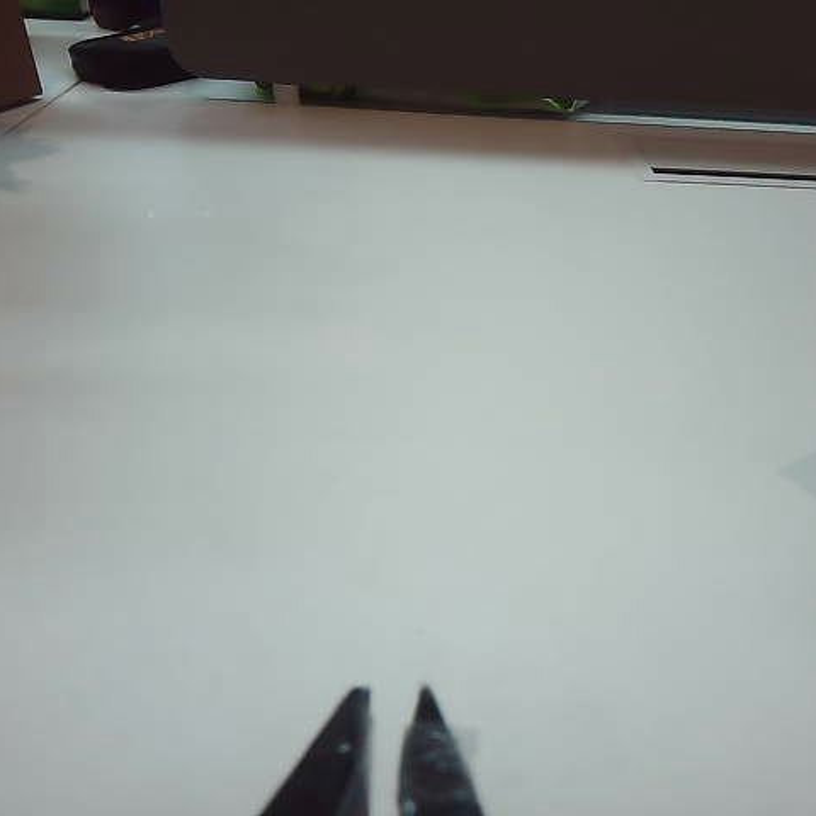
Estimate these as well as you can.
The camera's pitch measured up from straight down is 54°.
